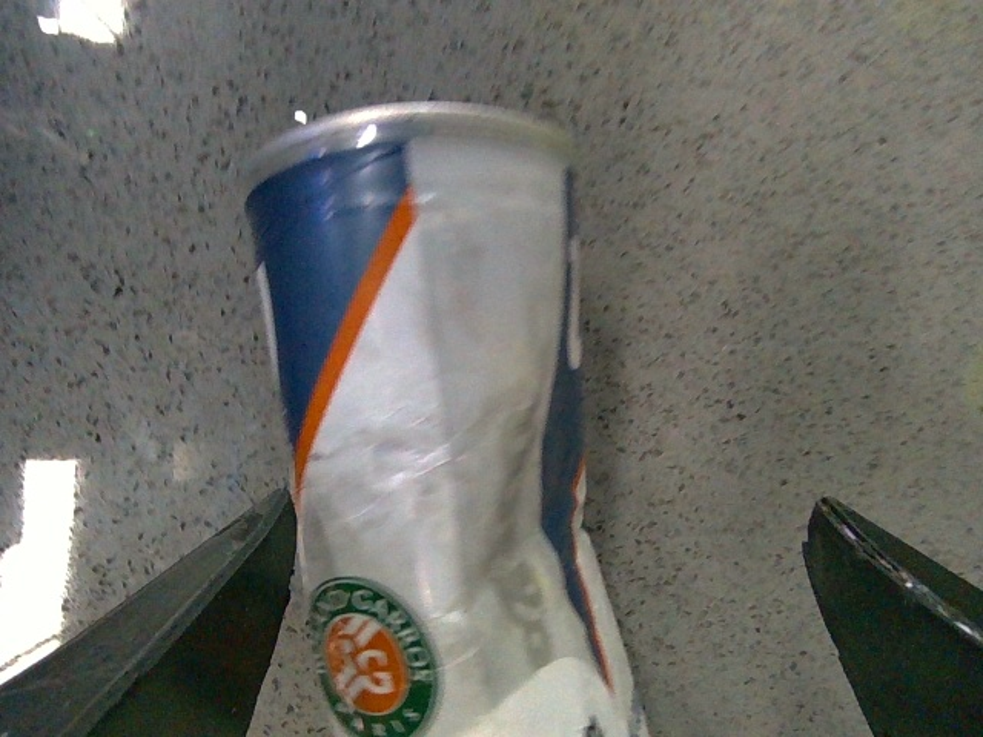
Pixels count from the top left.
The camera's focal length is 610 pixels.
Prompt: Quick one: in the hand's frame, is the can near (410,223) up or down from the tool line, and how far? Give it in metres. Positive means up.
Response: 0.043

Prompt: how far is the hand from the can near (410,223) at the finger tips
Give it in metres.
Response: 0.051

